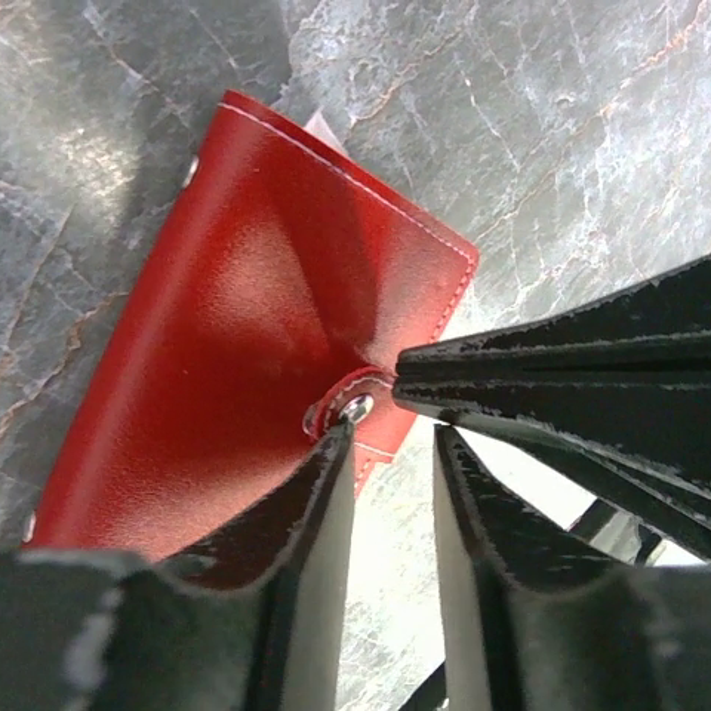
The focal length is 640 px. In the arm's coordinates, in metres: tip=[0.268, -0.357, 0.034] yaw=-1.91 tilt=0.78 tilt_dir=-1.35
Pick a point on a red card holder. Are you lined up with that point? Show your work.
Red card holder: at (308, 274)
Spot straight below the gripper: (326, 392)
Offset right in the image ≈ -0.012 m
Offset up in the image ≈ 0.039 m
Image right, in the arm's axes = (cos(yaw), sin(yaw)) = (cos(-1.91), sin(-1.91)) = (-0.333, -0.943)
Image up, in the arm's axes = (-sin(yaw), cos(yaw)) = (0.943, -0.333)
Move = offset right × image right + offset up × image up = -0.012 × (-0.333, -0.943) + 0.039 × (0.943, -0.333) = (0.041, -0.002) m
New position = tip + move = (0.268, -0.357) + (0.041, -0.002) = (0.309, -0.359) m
Length of the move = √(0.041² + (-0.002)²) = 0.041 m
Lined up (within 0.02 m)? 0.041 ≥ 0.02, so no
